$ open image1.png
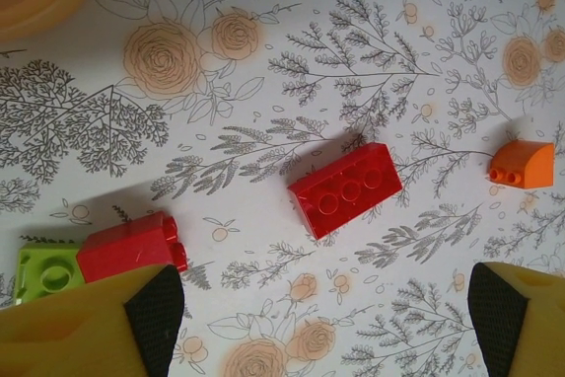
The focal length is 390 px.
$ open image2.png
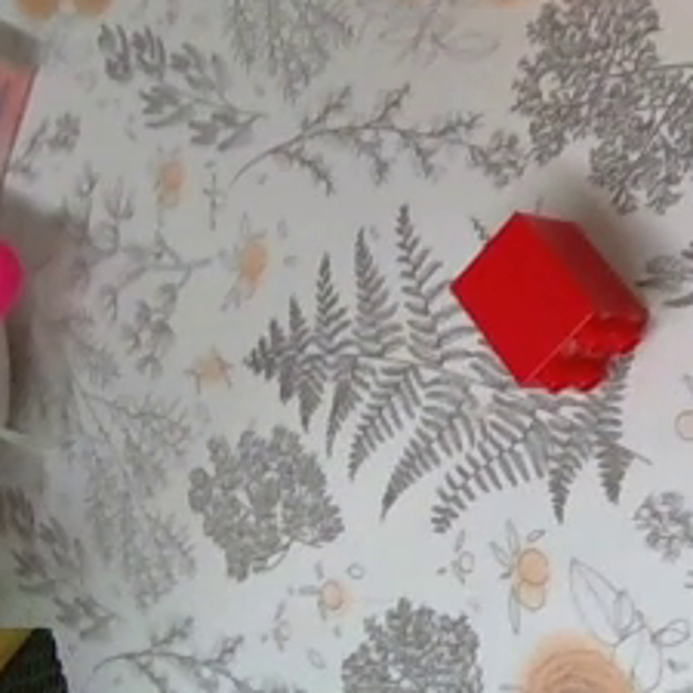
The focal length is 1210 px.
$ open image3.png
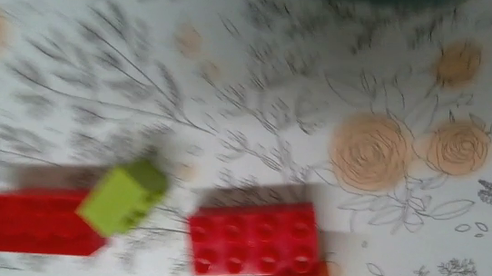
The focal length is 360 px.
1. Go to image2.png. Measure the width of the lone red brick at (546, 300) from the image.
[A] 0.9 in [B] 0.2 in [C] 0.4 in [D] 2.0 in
[D] 2.0 in
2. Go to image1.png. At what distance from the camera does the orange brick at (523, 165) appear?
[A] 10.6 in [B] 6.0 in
[A] 10.6 in
